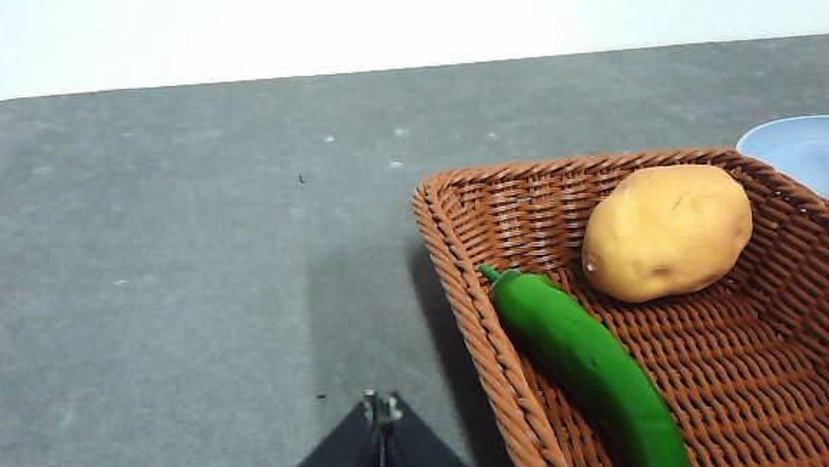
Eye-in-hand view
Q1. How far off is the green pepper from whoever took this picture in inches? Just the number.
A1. 10.7

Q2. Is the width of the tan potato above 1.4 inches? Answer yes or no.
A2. Yes

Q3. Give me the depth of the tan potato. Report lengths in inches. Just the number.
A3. 11.8

